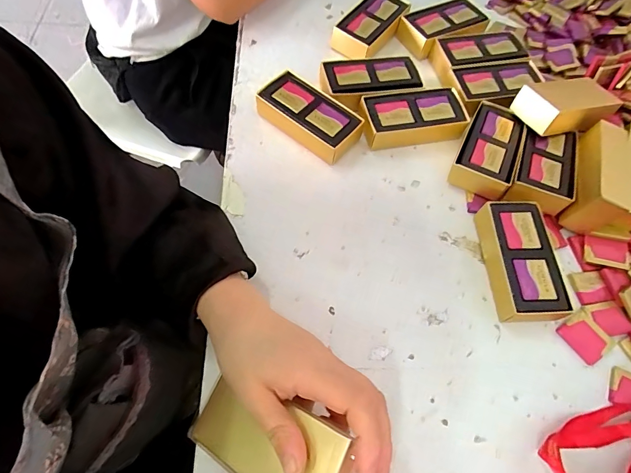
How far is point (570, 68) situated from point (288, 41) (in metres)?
0.384

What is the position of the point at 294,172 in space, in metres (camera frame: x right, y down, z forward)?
(-0.023, -0.071, 0.424)

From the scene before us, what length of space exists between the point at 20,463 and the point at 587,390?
41.7cm

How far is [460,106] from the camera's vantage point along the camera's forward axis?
447 mm

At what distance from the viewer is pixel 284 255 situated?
1.230ft

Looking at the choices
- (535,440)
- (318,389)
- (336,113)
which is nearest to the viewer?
(318,389)

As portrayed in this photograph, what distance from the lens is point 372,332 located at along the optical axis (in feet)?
1.146

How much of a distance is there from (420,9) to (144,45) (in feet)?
1.524

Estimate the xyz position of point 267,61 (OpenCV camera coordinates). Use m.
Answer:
(-0.062, -0.227, 0.499)

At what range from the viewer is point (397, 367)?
1.101ft

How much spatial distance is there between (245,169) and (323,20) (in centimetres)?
28.9

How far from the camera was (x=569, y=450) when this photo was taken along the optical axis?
315mm

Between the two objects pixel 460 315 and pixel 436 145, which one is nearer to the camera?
pixel 460 315

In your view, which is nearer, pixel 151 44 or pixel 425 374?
pixel 425 374

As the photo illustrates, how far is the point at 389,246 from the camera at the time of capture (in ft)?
1.279

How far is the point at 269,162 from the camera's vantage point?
0.427 metres

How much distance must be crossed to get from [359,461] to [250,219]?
0.246m

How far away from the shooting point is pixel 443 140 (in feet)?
1.482

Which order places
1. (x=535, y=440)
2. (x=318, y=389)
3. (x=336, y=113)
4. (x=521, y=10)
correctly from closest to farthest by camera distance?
1. (x=318, y=389)
2. (x=535, y=440)
3. (x=336, y=113)
4. (x=521, y=10)

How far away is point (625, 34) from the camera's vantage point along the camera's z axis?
525 mm

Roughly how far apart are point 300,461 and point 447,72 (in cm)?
45.5

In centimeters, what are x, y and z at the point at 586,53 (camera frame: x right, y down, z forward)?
(37.6, -25.3, 53.3)

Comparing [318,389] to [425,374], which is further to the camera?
[425,374]
